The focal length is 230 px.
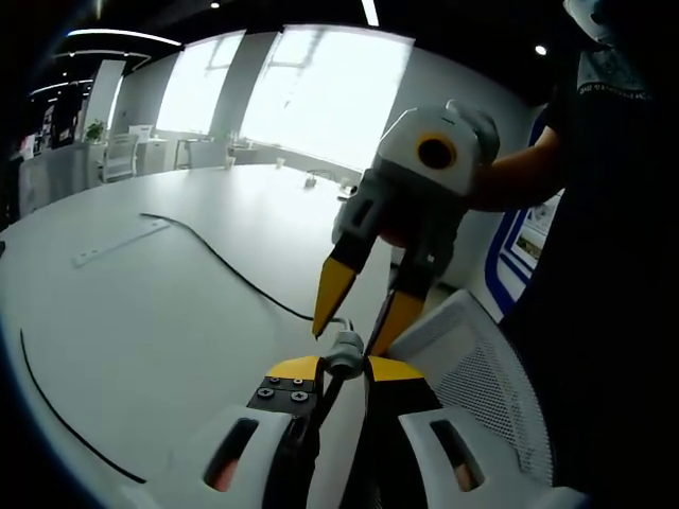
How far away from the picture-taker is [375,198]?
0.538 feet

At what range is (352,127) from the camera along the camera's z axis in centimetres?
217.4

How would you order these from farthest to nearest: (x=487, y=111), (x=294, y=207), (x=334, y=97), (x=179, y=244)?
1. (x=334, y=97)
2. (x=487, y=111)
3. (x=294, y=207)
4. (x=179, y=244)

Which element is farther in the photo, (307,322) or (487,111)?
(487,111)

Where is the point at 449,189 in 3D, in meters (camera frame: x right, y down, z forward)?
(0.076, -0.049, 0.144)

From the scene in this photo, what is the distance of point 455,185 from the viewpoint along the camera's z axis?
139 millimetres

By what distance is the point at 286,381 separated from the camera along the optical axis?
3.28 inches

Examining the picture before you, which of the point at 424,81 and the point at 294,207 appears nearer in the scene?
the point at 294,207

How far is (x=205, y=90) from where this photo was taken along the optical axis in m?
2.420

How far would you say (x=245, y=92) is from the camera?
230.6 centimetres

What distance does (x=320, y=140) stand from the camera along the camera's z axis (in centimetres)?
233.4

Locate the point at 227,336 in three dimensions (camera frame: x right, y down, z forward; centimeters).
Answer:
(-16.5, 11.3, 27.5)

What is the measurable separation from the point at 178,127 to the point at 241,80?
5.332 ft

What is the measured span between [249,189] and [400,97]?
188.2 cm

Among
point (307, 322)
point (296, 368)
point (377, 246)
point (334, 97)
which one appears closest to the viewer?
point (296, 368)

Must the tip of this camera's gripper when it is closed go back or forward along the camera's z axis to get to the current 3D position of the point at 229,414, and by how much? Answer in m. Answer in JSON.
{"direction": "back", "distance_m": 0.063}

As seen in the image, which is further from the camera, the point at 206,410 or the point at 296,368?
the point at 206,410

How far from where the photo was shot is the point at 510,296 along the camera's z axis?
4.729ft

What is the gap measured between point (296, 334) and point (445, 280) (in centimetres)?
240.3

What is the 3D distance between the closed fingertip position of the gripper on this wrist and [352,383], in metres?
0.200

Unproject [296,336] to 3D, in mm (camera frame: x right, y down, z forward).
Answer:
(-72, 122, 325)

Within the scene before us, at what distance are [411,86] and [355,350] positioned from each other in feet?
8.305

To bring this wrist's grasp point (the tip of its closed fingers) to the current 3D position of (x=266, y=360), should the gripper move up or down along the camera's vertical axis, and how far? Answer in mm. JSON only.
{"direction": "down", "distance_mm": 80}

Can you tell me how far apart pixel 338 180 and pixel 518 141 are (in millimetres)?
2051

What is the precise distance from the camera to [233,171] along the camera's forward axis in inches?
48.91

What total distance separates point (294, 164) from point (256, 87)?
1.371 meters

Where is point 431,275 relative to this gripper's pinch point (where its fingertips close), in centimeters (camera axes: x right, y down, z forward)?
(5.7, -4.6, 3.0)
